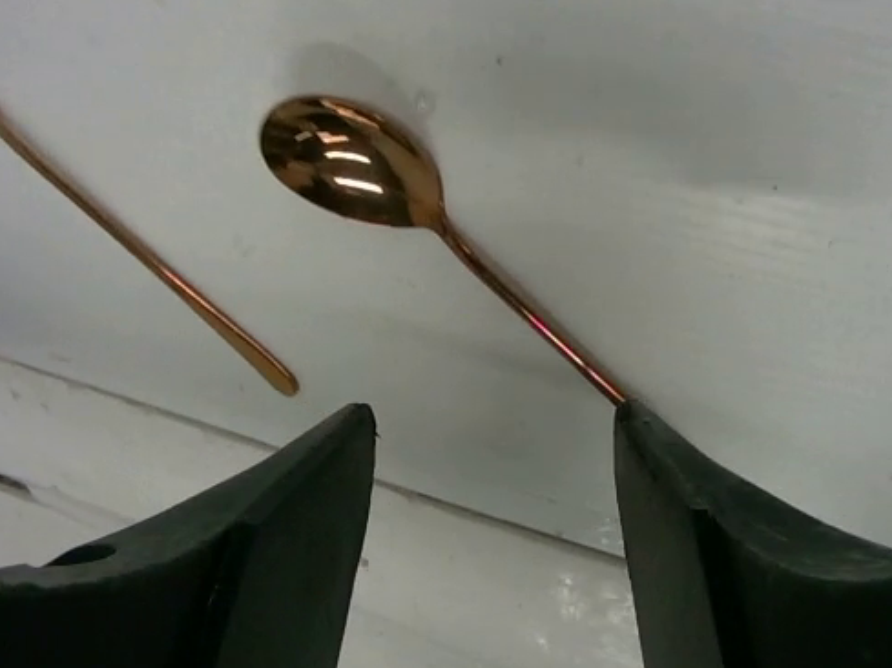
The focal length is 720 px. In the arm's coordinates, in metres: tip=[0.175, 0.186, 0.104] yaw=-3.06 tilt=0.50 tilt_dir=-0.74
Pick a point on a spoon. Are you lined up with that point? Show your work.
Spoon: pixel (345, 157)
Spot straight below the gripper: (595, 259)
Offset right in the picture ≈ -0.068 m
Offset up in the picture ≈ 0.032 m
Picture right, in the arm's axes = (cos(yaw), sin(yaw)) = (cos(-3.06), sin(-3.06)) = (-0.997, -0.082)
Picture up, in the arm's axes = (-sin(yaw), cos(yaw)) = (0.082, -0.997)
Move = offset right * picture right + offset up * picture up = -0.068 * (-0.997, -0.082) + 0.032 * (0.082, -0.997) = (0.070, -0.026) m
Goal = tip + move = (0.175, 0.186) + (0.070, -0.026) = (0.245, 0.160) m
Distance to move = sqrt(0.070^2 + (-0.026)^2) = 0.075 m
Lined up (within 0.02 m)? 0.075 >= 0.02, so no
